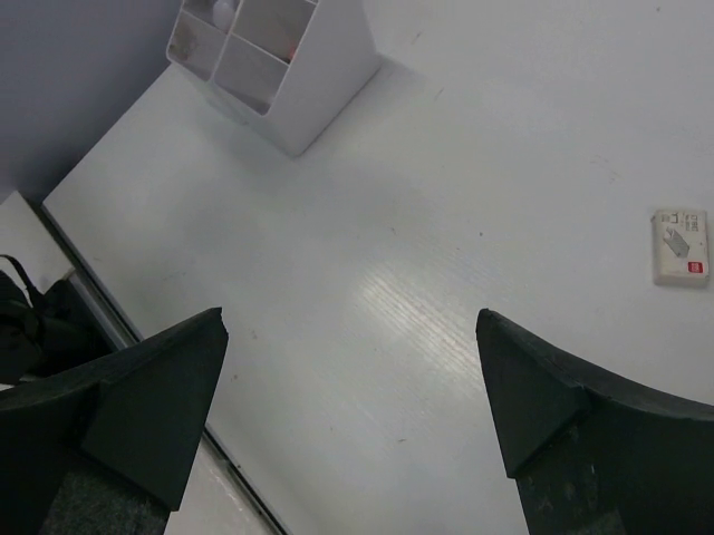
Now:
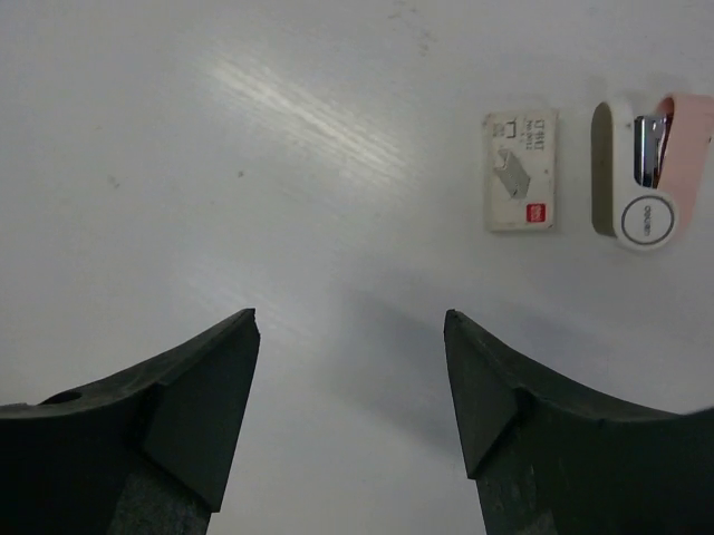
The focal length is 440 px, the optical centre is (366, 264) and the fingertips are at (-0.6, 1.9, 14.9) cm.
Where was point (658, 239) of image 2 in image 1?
out of view
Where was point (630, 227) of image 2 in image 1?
out of view
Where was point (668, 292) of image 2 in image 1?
out of view
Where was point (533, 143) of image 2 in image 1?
[690, 227]
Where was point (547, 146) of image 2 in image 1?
[700, 230]
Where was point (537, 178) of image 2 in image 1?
[694, 247]
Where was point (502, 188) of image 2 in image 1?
[670, 251]
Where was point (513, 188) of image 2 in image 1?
[677, 251]
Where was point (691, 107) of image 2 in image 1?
out of view
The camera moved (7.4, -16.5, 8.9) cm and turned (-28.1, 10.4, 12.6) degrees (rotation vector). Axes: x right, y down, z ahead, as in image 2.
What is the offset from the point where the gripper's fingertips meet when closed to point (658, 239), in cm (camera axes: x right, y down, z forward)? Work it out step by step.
Match in image 1: out of view, so can't triangulate
Estimated depth ≈ 18.2 cm
Right of the camera ≈ 12.3 cm
Down from the camera ≈ -1.1 cm
Offset = (right, down, depth) - fingertips = (12.3, -1.1, 18.2) - (-0.6, 1.9, 14.9) = (12.9, -3.0, 3.3) cm
If I closed now, would that point be between the fingertips? no
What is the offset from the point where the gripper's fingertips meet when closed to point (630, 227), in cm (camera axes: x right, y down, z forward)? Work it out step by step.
Match in image 1: out of view, so can't triangulate
Estimated depth ≈ 18.3 cm
Right of the camera = (x - centre x) × depth / focal length = (630 - 366) × 18.3 / 440 = 11.0 cm
Down from the camera = (y - centre y) × depth / focal length = (227 - 264) × 18.3 / 440 = -1.5 cm
Offset = (right, down, depth) - fingertips = (11.0, -1.5, 18.3) - (-0.6, 1.9, 14.9) = (11.6, -3.4, 3.4) cm
If I closed now, would that point be between the fingertips? no
